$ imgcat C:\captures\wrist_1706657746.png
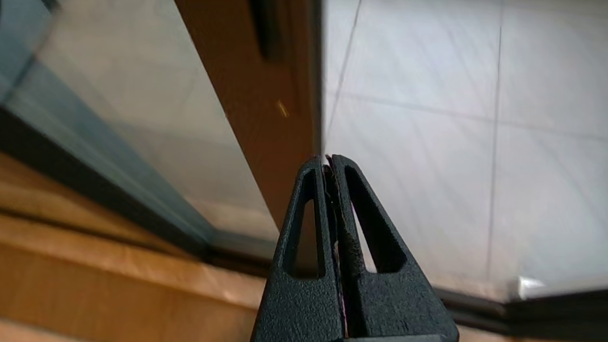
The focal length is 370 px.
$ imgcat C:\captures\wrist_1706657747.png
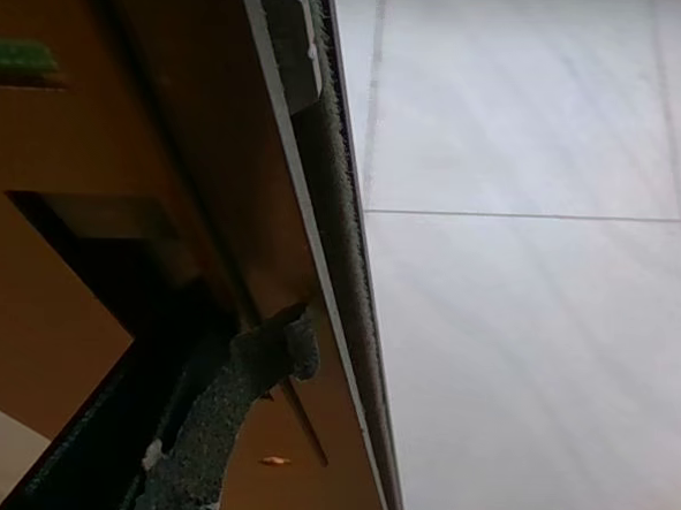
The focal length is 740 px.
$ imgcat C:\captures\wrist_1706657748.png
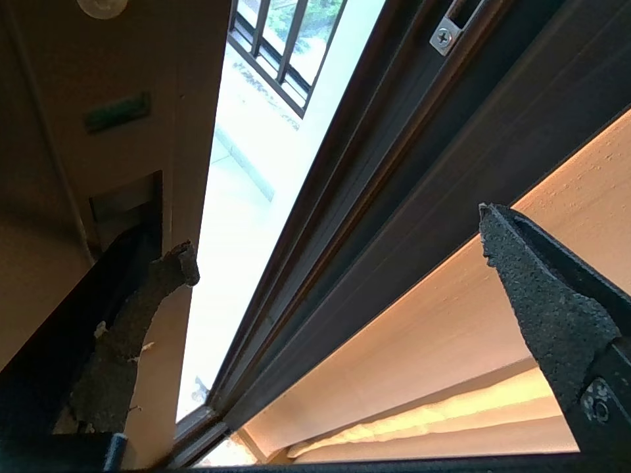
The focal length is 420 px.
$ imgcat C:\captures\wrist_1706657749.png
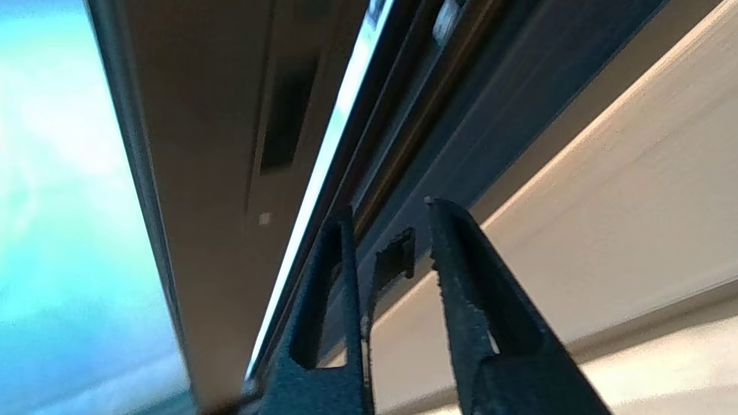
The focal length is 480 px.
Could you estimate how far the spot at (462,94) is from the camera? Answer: 0.26 meters
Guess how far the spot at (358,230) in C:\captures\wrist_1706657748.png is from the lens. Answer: 0.31 meters
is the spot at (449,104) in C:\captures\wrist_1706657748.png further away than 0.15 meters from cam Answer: Yes
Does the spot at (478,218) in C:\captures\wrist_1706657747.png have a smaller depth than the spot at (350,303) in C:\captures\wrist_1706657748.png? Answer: No
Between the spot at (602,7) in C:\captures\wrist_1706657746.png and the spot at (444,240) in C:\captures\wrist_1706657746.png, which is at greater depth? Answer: The spot at (602,7) in C:\captures\wrist_1706657746.png
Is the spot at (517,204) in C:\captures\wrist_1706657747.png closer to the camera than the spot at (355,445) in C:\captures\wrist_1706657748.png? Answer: No
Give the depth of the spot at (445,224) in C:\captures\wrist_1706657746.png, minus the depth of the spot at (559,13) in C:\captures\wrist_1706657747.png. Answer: -0.27 meters
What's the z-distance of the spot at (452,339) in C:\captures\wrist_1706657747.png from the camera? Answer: 1.24 meters
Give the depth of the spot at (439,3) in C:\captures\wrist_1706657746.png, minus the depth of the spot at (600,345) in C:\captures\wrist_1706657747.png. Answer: 0.30 meters
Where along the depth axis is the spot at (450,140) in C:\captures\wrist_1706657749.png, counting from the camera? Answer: 0.29 meters
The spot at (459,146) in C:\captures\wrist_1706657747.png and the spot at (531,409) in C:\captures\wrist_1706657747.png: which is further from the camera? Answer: The spot at (459,146) in C:\captures\wrist_1706657747.png
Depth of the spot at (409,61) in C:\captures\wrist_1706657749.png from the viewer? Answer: 0.27 meters
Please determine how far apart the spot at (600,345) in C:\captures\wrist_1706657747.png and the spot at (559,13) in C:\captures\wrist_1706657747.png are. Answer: 0.72 meters
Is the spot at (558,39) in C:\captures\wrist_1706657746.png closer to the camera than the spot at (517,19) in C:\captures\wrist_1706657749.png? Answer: No
